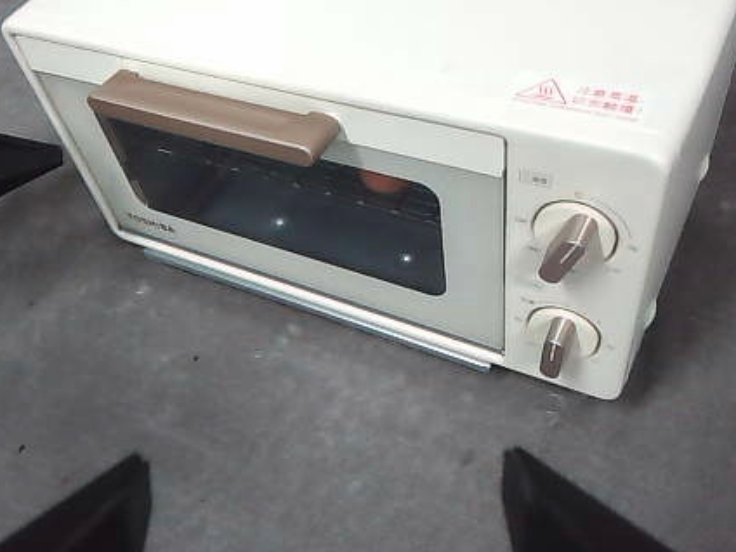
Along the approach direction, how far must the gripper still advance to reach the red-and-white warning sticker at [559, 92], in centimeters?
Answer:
about 22.8 cm
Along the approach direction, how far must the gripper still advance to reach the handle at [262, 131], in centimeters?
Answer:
about 25.9 cm
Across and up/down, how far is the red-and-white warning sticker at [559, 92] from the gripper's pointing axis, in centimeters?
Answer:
right by 9.7 cm and up by 3.0 cm
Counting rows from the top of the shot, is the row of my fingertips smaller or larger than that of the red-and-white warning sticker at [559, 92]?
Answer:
larger
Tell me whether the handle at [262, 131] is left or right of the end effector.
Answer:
left
